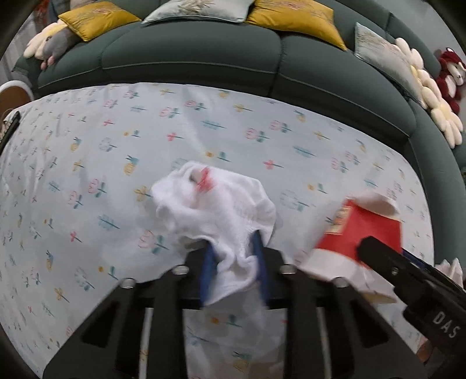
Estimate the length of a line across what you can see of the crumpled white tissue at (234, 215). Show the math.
Physical span ≈ 6.2 cm
Edges: (188, 240), (268, 197)
Span in the image = √((268 - 188)² + (240 - 197)²) = 91 px
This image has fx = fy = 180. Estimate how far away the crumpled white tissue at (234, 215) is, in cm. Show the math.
Distance = focal length · physical span / span in the image = 180 · 6.2 / 91 = 12.3 cm
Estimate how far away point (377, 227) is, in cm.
10.8
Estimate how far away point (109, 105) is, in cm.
17.7
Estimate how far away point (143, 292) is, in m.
0.065
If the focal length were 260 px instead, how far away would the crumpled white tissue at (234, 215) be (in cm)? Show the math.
Distance = focal length · physical span / span in the image = 260 · 6.2 / 91 = 17.7 cm
